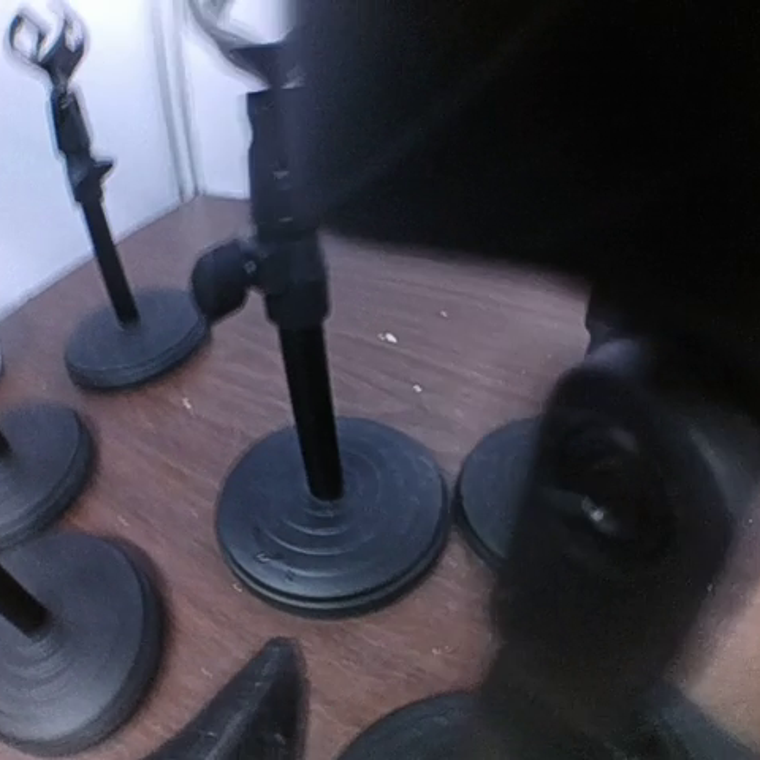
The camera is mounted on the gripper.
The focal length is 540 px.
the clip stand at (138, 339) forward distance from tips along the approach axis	9.8 inches
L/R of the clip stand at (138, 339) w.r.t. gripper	left
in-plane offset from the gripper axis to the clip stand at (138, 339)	left 8.2 inches; down 0.9 inches
